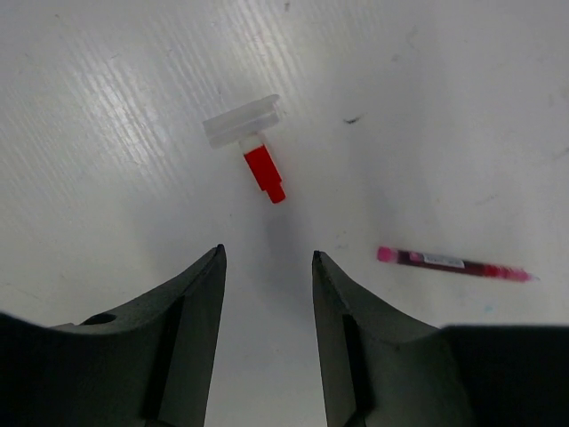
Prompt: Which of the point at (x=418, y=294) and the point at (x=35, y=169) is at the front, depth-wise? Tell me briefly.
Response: The point at (x=35, y=169).

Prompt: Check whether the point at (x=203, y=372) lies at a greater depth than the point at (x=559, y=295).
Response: no

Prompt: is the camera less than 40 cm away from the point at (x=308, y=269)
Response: yes

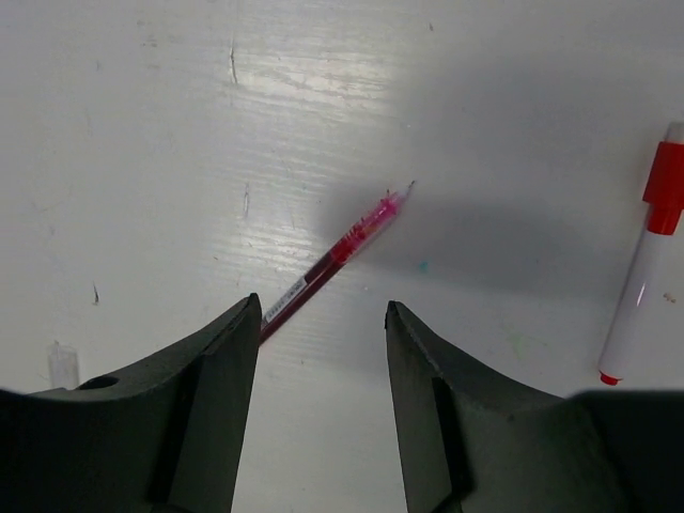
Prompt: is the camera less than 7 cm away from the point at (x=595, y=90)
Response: no

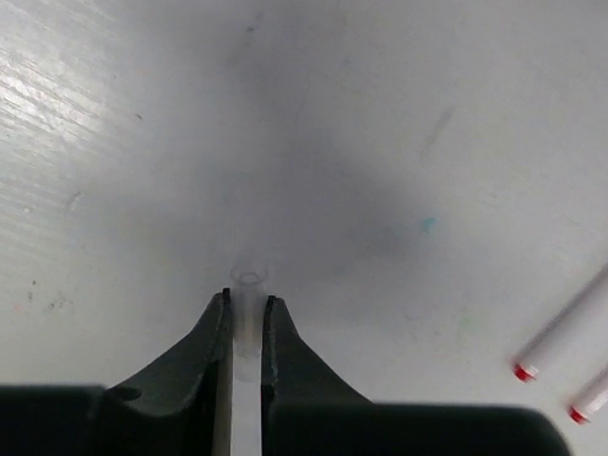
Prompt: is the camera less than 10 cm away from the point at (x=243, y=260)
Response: no

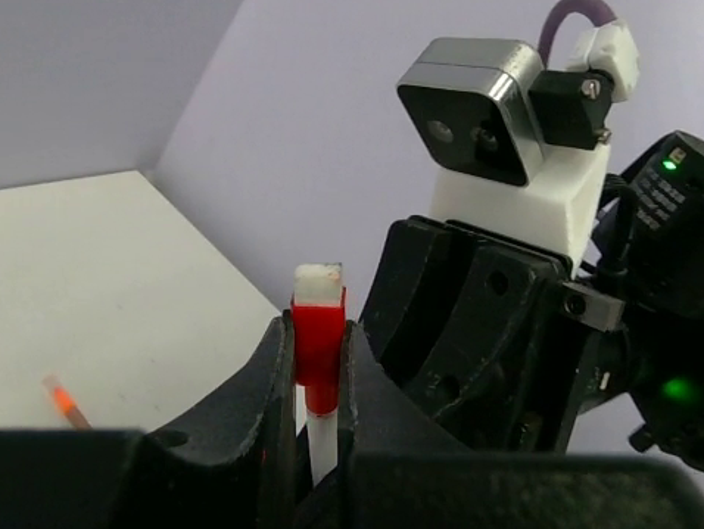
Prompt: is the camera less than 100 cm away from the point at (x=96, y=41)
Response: yes

